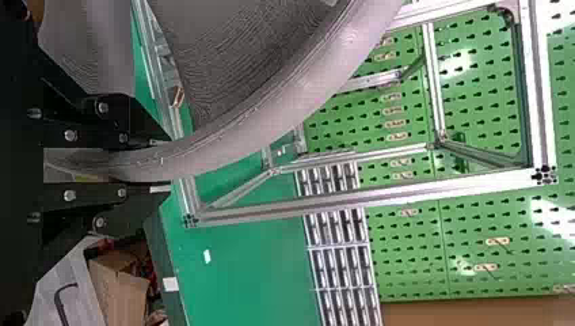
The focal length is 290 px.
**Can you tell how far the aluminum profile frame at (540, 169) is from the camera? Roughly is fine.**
30 centimetres

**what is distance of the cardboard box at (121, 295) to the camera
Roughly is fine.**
81 centimetres

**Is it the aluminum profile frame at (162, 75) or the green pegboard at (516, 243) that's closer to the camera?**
The aluminum profile frame

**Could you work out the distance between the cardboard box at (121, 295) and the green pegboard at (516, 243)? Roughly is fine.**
134 centimetres

